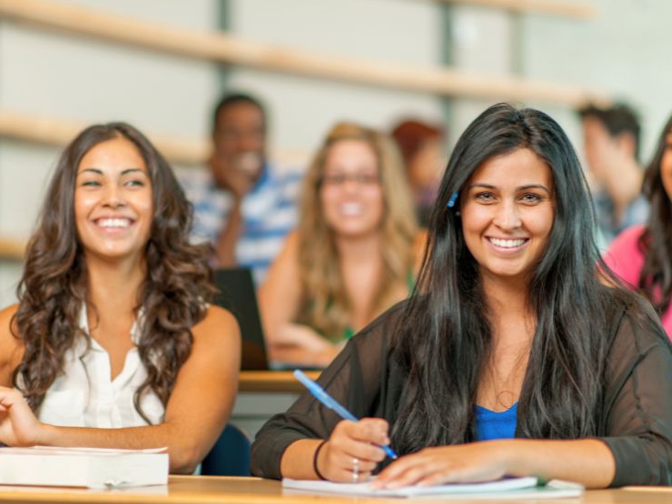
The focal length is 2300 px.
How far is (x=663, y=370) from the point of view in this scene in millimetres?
3529

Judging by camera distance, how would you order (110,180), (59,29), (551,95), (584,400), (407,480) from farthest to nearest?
(551,95), (59,29), (110,180), (584,400), (407,480)

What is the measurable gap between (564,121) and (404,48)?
0.90 m

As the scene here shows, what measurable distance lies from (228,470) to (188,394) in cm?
19

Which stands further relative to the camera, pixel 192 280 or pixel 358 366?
pixel 192 280

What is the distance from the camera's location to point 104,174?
4.93 meters

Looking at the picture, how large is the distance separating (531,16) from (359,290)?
15.7 ft

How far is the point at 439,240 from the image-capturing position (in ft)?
13.0

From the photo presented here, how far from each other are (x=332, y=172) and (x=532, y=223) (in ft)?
13.0

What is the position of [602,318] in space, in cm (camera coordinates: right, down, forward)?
(43, 11, 374)

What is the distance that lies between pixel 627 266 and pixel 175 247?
1.62 m

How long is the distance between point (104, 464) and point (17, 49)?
632 centimetres

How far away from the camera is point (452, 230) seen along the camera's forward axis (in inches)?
156

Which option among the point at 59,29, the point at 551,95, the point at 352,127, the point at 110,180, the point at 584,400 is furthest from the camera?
the point at 551,95

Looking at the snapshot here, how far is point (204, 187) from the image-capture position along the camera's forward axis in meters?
9.94

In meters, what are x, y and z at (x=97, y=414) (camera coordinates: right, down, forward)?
(-0.48, 0.33, 4.61)

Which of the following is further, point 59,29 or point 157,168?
point 59,29

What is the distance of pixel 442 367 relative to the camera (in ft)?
12.6

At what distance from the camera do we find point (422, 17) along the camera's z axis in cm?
1191

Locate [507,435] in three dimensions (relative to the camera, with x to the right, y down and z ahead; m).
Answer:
(0.28, 0.30, 3.70)

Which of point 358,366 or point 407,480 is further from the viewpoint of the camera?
point 358,366

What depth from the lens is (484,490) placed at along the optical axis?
2.81 m

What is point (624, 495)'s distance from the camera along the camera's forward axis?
9.69 ft
